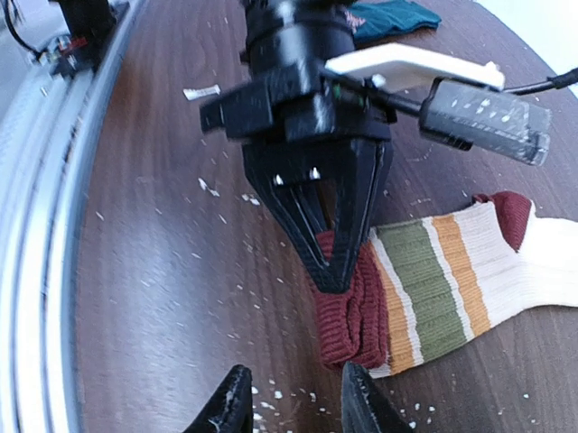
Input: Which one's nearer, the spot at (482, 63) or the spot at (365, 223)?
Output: The spot at (365, 223)
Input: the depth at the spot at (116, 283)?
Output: Roughly 0.163 m
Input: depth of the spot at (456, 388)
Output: Roughly 0.146 m
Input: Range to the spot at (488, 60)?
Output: Roughly 0.345 m
